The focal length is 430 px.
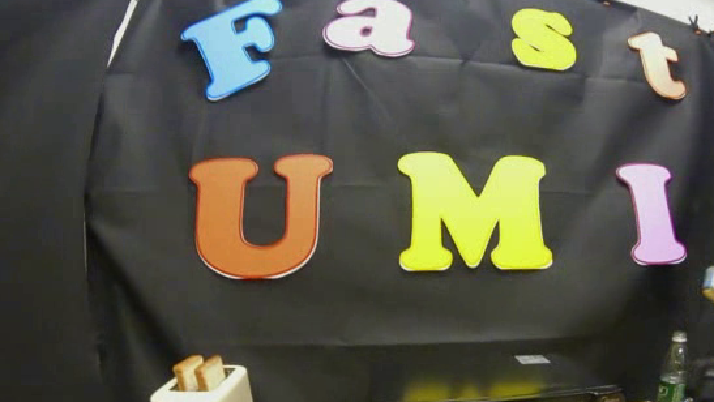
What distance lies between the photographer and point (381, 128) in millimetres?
979

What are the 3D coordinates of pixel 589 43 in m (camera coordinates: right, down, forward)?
(0.654, -0.591, 1.045)

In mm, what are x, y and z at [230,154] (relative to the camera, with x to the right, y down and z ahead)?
(-297, -135, 955)

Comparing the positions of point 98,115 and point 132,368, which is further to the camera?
point 98,115

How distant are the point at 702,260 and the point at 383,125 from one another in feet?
3.139

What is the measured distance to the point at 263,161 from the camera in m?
0.954

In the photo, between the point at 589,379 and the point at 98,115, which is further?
the point at 98,115

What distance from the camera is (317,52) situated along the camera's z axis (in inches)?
39.99

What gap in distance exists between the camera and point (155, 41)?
1004 millimetres

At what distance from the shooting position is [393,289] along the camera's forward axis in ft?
2.893

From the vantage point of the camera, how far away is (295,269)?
89.3cm

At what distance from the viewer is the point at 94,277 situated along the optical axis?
0.850 meters

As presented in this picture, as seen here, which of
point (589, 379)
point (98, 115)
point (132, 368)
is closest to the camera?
point (589, 379)

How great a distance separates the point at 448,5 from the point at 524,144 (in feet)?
1.686

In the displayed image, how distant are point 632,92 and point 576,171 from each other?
38.0 cm

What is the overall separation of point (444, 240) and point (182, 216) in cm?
60.6

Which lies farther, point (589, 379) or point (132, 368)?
point (132, 368)

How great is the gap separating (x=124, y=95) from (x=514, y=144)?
1014 mm

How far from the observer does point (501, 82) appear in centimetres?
101.1

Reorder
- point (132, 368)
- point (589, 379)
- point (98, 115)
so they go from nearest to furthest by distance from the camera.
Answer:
point (589, 379) < point (132, 368) < point (98, 115)

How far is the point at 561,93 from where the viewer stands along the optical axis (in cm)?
100.7

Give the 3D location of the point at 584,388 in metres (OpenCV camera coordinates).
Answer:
(0.289, 0.259, 0.420)

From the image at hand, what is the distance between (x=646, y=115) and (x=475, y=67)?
519mm
